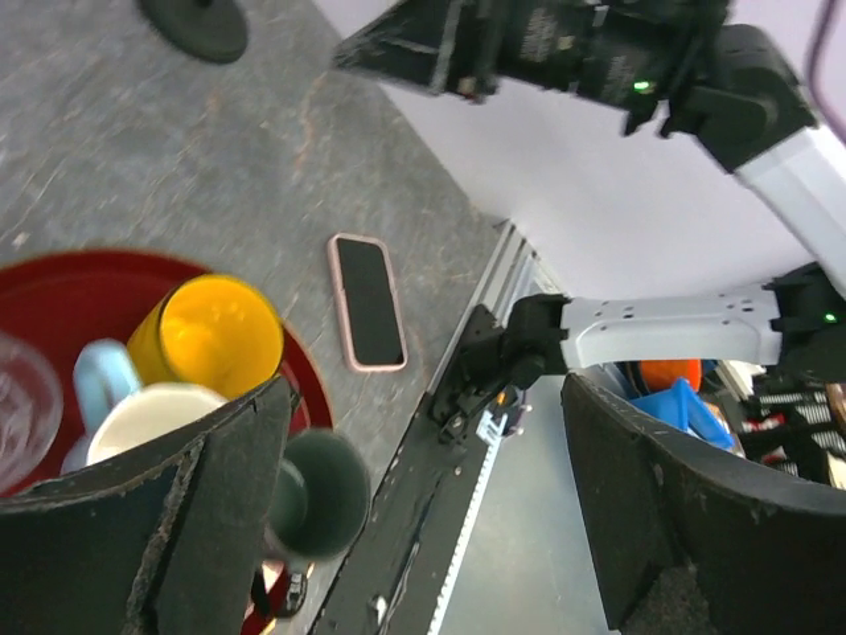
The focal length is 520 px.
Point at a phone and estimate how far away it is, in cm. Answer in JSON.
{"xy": [360, 263], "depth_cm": 57.0}
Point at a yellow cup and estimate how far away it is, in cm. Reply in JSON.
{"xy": [213, 336], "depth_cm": 41.3}
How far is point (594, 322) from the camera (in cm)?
52.7
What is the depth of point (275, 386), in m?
0.136
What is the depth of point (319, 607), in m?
0.422
